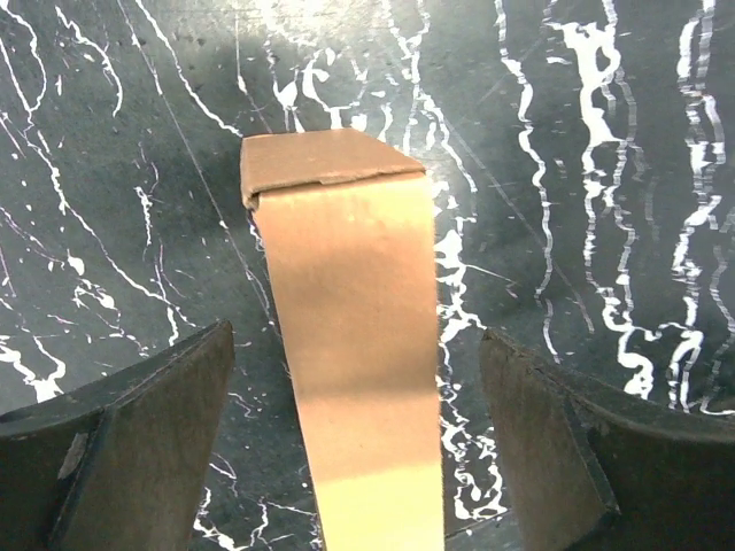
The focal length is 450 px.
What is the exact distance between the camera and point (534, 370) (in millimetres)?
101

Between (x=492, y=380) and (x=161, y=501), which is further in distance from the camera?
(x=492, y=380)

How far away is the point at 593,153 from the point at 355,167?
0.171 metres

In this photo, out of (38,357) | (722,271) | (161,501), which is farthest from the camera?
(722,271)

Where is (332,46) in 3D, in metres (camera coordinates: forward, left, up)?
(0.191, 0.011, 0.099)

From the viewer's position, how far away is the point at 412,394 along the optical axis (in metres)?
0.156

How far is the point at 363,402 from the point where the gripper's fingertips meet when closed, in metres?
0.024

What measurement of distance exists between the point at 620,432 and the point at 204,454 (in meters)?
0.101

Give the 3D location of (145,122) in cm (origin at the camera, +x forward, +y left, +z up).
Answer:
(18.8, 9.0, 6.6)

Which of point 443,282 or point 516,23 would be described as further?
point 443,282

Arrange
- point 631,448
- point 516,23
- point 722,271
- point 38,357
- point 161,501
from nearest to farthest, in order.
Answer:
point 631,448, point 161,501, point 516,23, point 38,357, point 722,271

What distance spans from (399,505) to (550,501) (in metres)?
0.103

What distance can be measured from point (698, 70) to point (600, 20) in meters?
0.067

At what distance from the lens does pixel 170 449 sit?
100mm

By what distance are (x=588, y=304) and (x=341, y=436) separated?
0.198 meters

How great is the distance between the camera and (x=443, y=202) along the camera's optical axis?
232 mm

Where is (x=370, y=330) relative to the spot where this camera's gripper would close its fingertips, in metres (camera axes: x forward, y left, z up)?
(-0.007, -0.005, 0.003)

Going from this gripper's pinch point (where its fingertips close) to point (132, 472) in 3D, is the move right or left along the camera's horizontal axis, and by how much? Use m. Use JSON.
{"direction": "left", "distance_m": 0.041}

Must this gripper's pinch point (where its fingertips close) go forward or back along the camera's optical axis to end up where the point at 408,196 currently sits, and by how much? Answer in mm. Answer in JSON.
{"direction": "back", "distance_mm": 24}

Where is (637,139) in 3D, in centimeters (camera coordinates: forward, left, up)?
(23.9, -15.0, 7.5)

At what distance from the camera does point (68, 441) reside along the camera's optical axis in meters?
0.065

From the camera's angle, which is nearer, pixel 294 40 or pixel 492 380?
pixel 492 380

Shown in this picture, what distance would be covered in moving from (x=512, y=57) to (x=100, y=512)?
0.226m

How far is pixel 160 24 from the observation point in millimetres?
175

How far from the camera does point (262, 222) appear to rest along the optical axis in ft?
0.398

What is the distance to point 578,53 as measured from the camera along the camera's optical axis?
8.39 inches

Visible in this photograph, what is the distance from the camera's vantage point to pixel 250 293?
0.231 m
